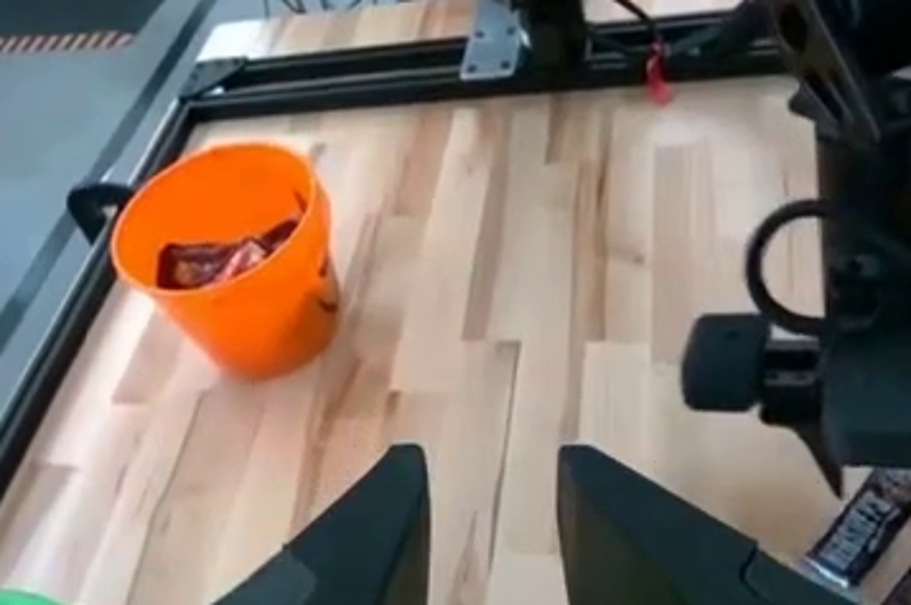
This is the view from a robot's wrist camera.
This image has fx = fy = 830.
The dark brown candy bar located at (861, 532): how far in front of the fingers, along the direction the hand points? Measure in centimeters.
27.7 cm
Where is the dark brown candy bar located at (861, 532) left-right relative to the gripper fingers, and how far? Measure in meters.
0.223 m to the right
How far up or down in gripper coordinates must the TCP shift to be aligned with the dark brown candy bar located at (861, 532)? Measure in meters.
0.191 m down
